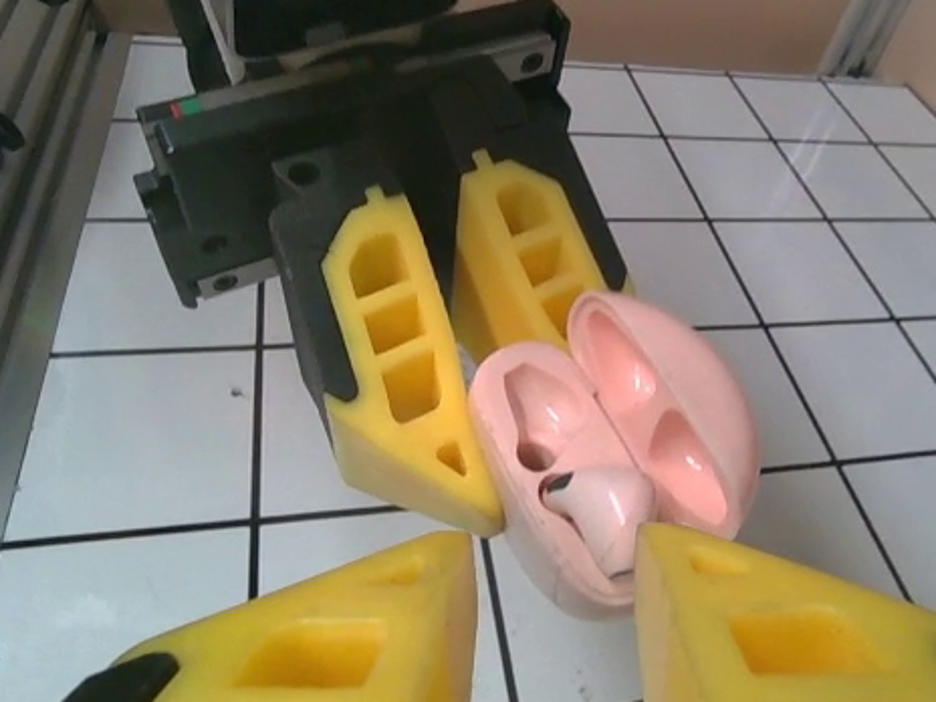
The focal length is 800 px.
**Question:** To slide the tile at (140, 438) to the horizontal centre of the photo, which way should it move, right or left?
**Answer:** right

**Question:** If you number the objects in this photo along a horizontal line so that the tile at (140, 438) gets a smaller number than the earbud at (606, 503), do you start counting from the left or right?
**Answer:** left

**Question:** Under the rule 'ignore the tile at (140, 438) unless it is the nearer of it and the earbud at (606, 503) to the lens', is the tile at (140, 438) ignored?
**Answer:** yes

